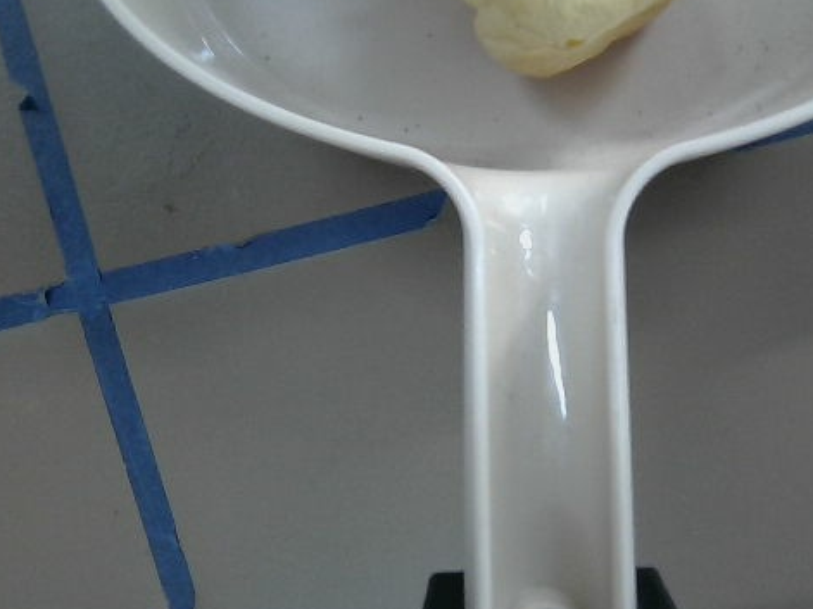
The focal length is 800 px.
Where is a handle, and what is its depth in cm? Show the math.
Location: (549, 461)
Opposite edges: (468, 458), (628, 454)
Apparent size = √((628 - 468)² + (458 - 454)²) = 160 px
Actual size ≈ 2.7 cm
Depth = focal length × actual size / apparent size = 800 × 2.7 / 160 = 13.5 cm
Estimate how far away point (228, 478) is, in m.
0.250
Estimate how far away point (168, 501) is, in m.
0.252
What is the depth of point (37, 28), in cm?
23.4
